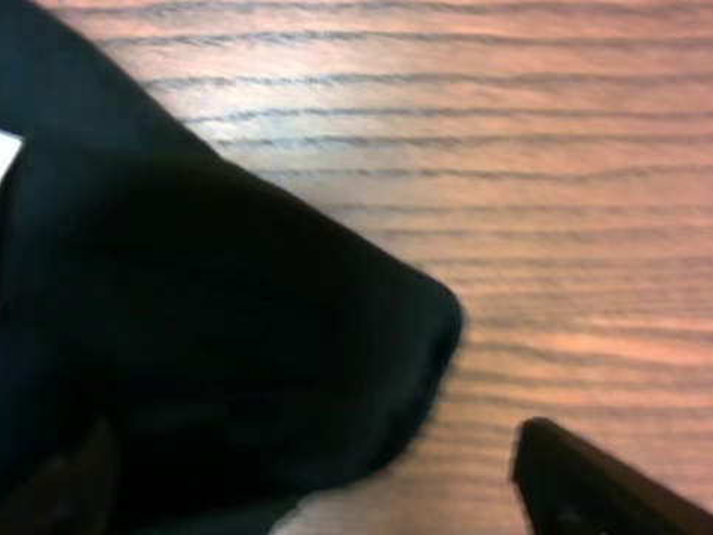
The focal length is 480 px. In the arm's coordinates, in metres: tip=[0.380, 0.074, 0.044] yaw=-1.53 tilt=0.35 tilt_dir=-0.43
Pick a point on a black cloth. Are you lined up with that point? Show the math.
Black cloth: at (211, 320)
Going straight down, the gripper lands at: (289, 368)
Error right in the image ≈ -0.022 m
Error up in the image ≈ 0.015 m
Image right, in the arm's axes = (cos(yaw), sin(yaw)) = (cos(-1.53), sin(-1.53)) = (0.041, -0.999)
Image up, in the arm's axes = (-sin(yaw), cos(yaw)) = (0.999, 0.041)
Move = error right × image right + error up × image up = -0.022 × (0.041, -0.999) + 0.015 × (0.999, 0.041) = (0.014, 0.023) m
Target = tip + move = (0.380, 0.074) + (0.014, 0.023) = (0.394, 0.097) m
Length of the move = √(0.014² + 0.023²) = 0.027 m
Lined up (within 0.02 m)? 0.027 ≥ 0.02, so no
